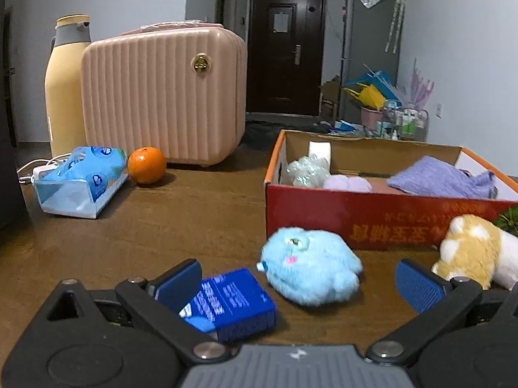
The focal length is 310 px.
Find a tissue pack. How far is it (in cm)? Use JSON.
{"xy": [232, 309], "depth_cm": 20.1}
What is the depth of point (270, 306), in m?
0.207
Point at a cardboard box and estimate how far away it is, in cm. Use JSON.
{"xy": [383, 219], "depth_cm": 30.3}
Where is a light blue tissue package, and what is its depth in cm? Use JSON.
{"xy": [77, 189], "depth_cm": 31.6}
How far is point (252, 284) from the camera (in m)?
0.228
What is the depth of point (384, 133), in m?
2.265
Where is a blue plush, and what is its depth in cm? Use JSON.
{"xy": [311, 268], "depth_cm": 23.7}
